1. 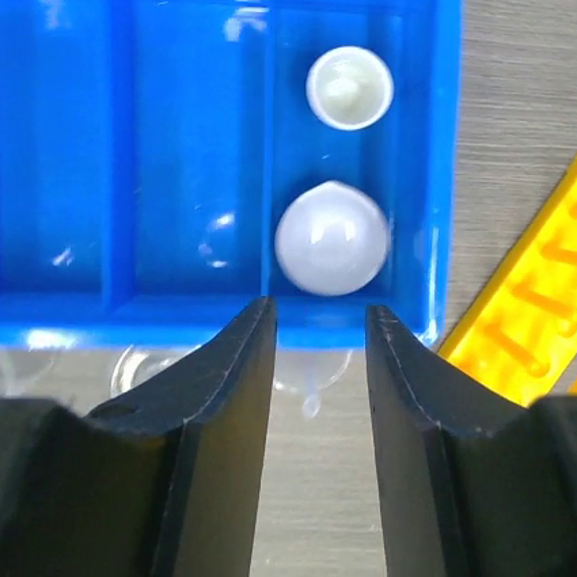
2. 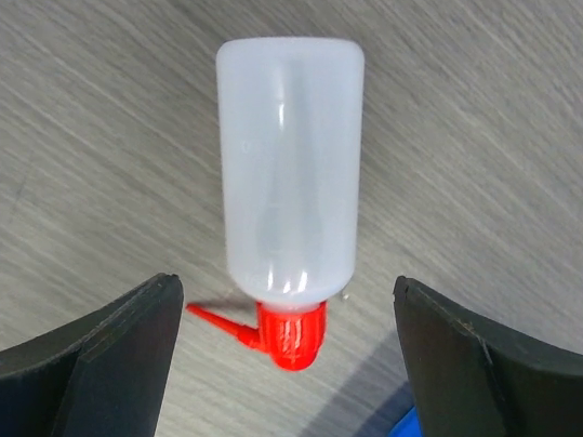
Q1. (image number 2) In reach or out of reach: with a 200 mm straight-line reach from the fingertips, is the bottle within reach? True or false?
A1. true

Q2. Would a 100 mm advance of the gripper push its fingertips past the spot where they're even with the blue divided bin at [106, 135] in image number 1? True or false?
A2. false

